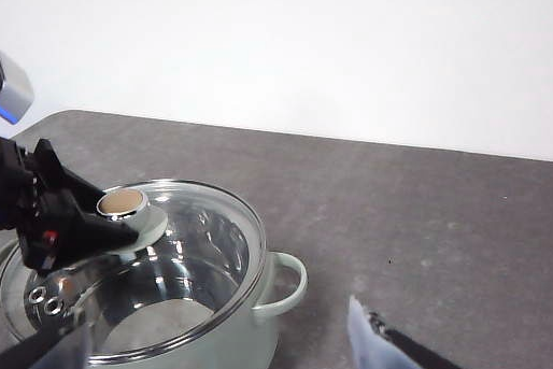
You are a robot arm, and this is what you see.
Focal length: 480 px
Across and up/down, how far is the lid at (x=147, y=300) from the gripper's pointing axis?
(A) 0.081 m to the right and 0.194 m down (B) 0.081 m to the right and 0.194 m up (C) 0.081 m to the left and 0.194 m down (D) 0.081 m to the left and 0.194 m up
(C) 0.081 m to the left and 0.194 m down
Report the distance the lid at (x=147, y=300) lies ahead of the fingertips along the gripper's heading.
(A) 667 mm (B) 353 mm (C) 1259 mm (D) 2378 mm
(B) 353 mm
